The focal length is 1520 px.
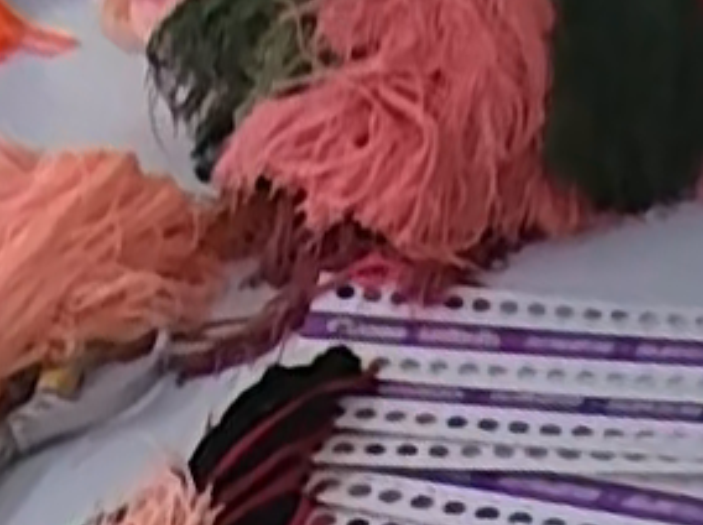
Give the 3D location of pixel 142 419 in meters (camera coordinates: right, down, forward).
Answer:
(-0.094, 0.070, 0.682)

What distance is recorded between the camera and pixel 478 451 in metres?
0.642

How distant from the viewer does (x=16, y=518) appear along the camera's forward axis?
2.017 ft

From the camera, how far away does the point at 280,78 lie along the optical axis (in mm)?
859

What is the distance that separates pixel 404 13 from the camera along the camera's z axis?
32.74 inches

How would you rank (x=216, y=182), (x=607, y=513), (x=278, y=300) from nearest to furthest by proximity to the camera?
(x=607, y=513) → (x=278, y=300) → (x=216, y=182)

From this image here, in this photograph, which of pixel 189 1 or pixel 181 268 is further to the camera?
pixel 189 1

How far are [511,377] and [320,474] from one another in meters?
0.119

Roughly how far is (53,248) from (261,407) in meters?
0.143

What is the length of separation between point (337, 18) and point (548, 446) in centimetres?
30.5

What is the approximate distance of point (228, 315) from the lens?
76.9 centimetres

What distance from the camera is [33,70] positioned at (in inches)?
45.43

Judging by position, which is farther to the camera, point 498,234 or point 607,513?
point 498,234

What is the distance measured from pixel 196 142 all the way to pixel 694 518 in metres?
0.449

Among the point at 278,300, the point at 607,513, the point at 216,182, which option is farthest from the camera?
the point at 216,182

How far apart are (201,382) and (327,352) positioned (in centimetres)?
6.1

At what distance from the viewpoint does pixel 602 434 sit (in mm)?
651

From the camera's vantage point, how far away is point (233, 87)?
2.904 ft

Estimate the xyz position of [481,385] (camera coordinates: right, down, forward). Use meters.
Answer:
(0.060, 0.056, 0.695)

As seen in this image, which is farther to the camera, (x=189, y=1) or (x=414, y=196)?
(x=189, y=1)

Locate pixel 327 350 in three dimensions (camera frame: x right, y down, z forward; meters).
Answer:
(-0.011, 0.041, 0.704)

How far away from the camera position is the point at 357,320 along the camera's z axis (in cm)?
74.7

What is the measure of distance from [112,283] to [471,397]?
17.8 centimetres
